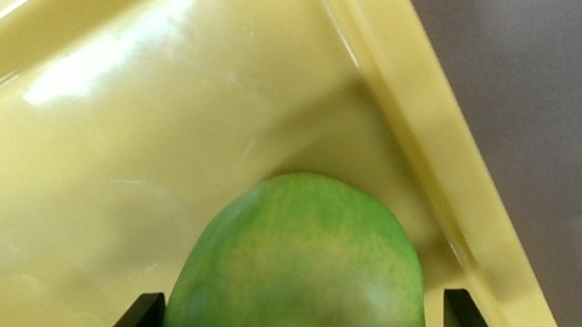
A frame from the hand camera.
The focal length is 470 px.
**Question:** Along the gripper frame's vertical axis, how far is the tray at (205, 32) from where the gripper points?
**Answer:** 9.2 cm up

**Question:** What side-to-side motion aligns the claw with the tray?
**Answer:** 3.1 cm to the left

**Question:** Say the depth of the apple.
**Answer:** around 11.5 cm

